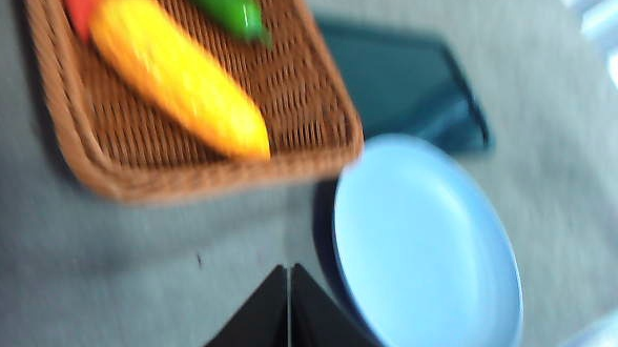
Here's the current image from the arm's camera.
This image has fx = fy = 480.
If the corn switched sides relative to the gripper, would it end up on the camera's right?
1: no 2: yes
2: yes
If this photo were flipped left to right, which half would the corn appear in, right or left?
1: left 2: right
2: right
